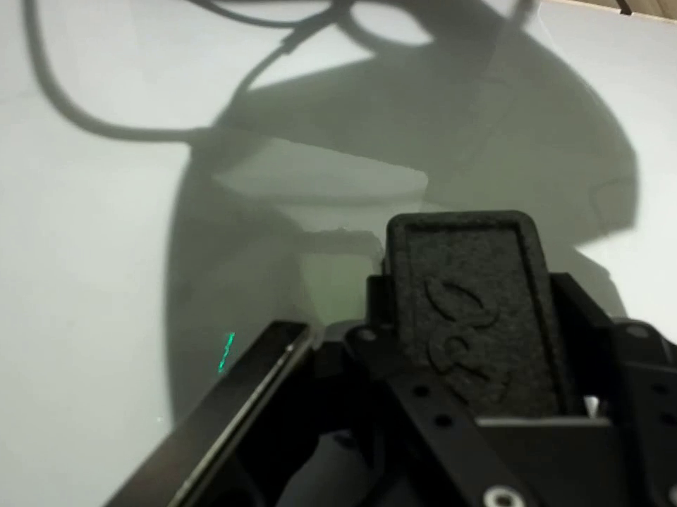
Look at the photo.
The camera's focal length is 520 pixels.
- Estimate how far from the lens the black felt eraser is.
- About 6.3 in.
